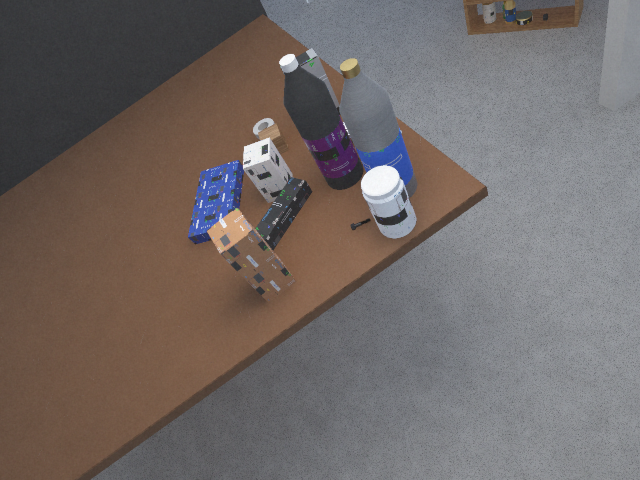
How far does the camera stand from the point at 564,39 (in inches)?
93.76

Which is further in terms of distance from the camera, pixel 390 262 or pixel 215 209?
pixel 215 209

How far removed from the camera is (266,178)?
3.408 ft

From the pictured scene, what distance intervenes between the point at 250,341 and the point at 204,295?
17.9 cm

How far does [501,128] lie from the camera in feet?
7.251

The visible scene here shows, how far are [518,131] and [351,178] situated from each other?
1472mm

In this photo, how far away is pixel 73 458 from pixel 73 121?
1.144 meters

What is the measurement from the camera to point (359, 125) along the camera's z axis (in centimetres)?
79.5

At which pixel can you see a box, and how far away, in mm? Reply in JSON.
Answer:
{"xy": [283, 211], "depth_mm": 1010}

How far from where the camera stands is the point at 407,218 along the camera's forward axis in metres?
0.870

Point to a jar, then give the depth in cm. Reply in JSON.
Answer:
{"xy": [388, 201], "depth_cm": 81.6}

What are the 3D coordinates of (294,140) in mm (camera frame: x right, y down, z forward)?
(-65, -255, 1199)

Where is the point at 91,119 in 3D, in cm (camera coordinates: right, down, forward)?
(-79.3, -41.8, 162.6)

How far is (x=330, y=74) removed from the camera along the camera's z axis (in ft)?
4.277

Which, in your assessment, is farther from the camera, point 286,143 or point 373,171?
point 286,143

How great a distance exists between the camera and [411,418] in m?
1.633

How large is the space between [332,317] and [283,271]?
1115 millimetres

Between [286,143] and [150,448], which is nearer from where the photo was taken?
[286,143]

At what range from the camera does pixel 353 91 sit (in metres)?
0.765
